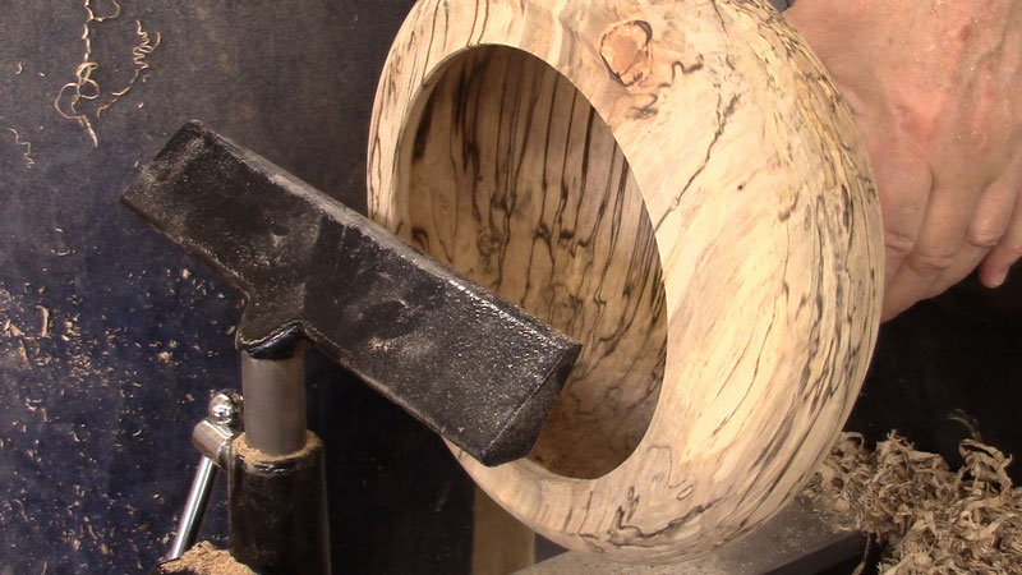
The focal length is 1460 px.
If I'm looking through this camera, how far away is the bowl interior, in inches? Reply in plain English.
Roughly 22.5 inches from the viewpoint.

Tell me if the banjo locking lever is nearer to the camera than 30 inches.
Yes.

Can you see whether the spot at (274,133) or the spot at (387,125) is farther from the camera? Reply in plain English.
Farther: the spot at (274,133)

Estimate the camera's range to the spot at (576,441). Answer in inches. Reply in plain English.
The spot at (576,441) sits about 22.0 inches away.

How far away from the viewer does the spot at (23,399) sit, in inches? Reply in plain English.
Somewhere near 23.8 inches.

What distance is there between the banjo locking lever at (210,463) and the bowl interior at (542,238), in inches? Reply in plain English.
I'd say 6.1 inches.

